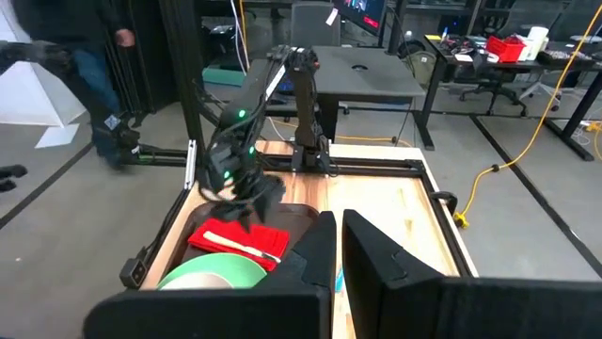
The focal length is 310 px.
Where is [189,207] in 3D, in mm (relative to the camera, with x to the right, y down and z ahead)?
(-339, 105, 877)

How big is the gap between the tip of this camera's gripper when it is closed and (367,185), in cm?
88.2

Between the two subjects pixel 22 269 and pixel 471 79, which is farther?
pixel 471 79

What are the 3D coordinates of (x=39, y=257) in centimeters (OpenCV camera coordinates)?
(-155.2, 49.9, 173.8)

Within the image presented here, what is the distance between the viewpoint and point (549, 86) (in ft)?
11.801

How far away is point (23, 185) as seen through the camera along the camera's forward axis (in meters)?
2.222

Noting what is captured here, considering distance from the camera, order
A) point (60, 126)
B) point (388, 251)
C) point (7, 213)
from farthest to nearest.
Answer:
point (60, 126), point (7, 213), point (388, 251)

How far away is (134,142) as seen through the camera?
3.303ft

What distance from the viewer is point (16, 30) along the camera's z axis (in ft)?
7.026

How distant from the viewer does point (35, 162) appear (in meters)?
2.453

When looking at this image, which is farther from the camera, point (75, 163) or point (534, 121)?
point (534, 121)

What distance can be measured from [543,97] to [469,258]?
393.4cm

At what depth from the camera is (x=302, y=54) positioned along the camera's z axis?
2.204 feet

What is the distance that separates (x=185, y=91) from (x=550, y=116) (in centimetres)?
390.0

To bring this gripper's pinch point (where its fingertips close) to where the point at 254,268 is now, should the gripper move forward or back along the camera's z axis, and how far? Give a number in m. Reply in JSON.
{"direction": "forward", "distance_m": 0.568}

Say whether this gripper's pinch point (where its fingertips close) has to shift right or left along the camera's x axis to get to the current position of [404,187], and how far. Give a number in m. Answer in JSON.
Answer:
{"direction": "right", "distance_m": 0.301}

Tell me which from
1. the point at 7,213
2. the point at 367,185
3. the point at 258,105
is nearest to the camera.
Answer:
the point at 258,105

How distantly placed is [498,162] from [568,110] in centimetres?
159.5

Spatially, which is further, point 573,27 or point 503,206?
point 573,27

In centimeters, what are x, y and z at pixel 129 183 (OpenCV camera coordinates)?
(-134.0, 9.0, 227.6)

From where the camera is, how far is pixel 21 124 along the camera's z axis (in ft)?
9.555

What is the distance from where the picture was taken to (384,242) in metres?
0.077

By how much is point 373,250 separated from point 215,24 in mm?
4083

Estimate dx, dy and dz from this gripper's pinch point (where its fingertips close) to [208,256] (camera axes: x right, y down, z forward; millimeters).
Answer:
(-234, 175, 578)

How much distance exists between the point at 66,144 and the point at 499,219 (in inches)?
139.95

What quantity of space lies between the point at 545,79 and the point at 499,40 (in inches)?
74.98

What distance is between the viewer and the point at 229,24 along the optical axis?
358.3 cm
